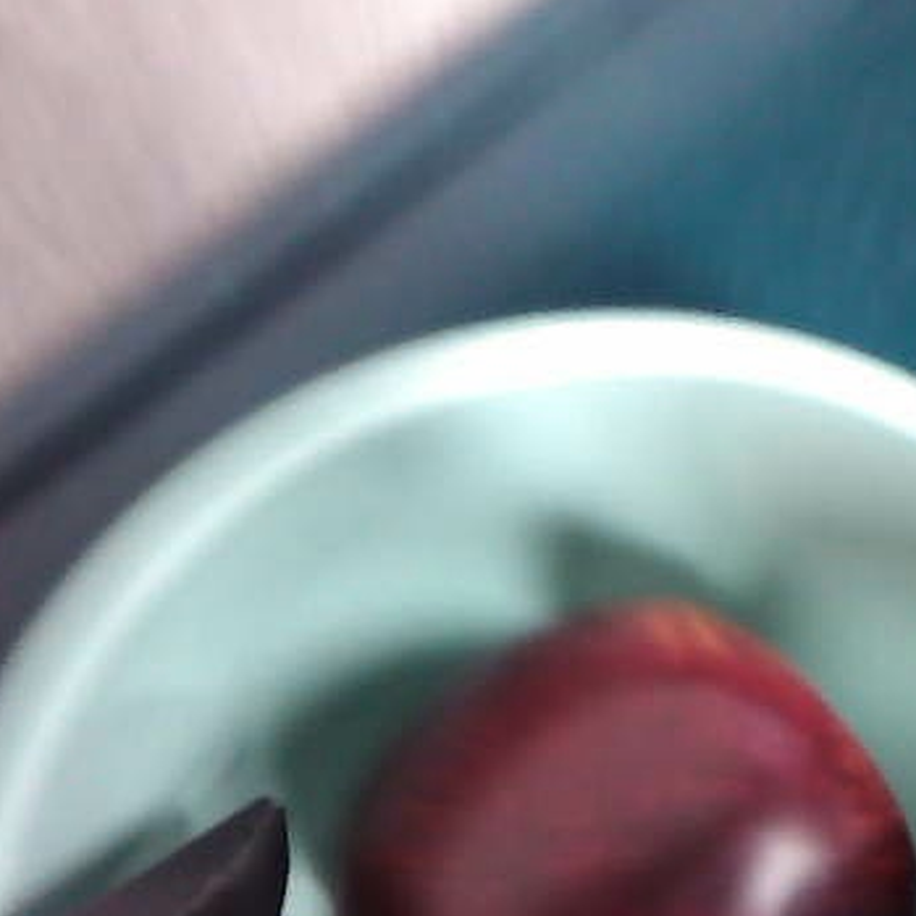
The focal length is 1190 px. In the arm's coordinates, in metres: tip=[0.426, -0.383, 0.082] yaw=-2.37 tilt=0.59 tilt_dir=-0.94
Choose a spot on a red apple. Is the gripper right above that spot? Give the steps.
Red apple: pixel (631, 891)
Going straight down, the gripper lands at: (641, 825)
Gap right in the picture ≈ -0.002 m
Gap up in the picture ≈ -0.005 m
Picture right, in the arm's axes = (cos(yaw), sin(yaw)) = (cos(-2.37), sin(-2.37)) = (-0.717, -0.697)
Picture up, in the arm's axes = (-sin(yaw), cos(yaw)) = (0.697, -0.717)
Move = gap right × picture right + gap up × picture up = -0.002 × (-0.717, -0.697) + (-0.005) × (0.697, -0.717) = (-0.002, 0.005) m
New position = tip + move = (0.426, -0.383) + (-0.002, 0.005) = (0.424, -0.378) m
Length of the move = √((-0.002)² + 0.005²) = 0.005 m
Lined up (within 0.02 m)? 0.005 < 0.02, so yes
